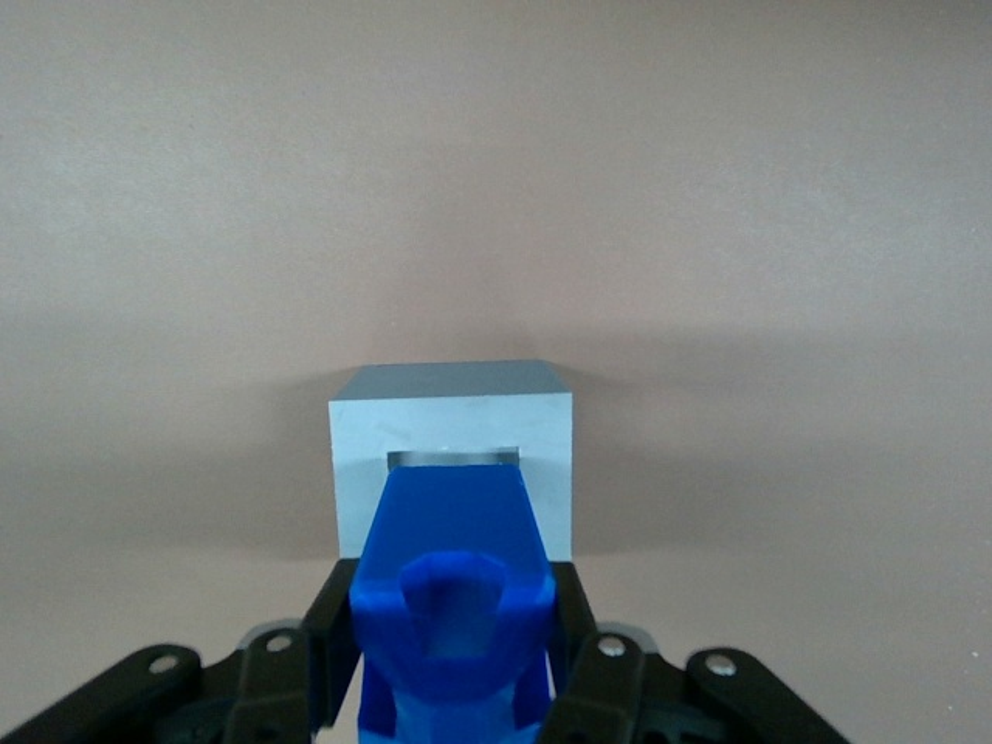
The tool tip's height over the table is 15.2cm.
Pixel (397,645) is 17.9cm above the table.
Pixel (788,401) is 0.0cm above the table.
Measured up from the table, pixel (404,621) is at 17.7cm.
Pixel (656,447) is 0.0cm above the table.
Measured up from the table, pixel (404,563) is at 16.3cm.
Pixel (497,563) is 16.4cm above the table.
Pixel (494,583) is 16.5cm above the table.
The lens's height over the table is 29.5cm.
